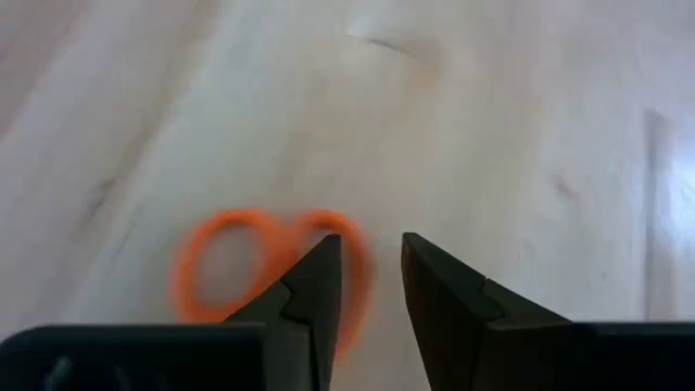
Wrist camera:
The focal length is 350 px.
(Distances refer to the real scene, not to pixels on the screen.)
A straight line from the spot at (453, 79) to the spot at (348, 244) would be 8.1 centimetres long.
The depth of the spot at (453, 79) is 14.4 centimetres.
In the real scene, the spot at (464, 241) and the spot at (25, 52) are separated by 17.0 centimetres, point to point.
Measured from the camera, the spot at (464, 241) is 12.5 centimetres away.
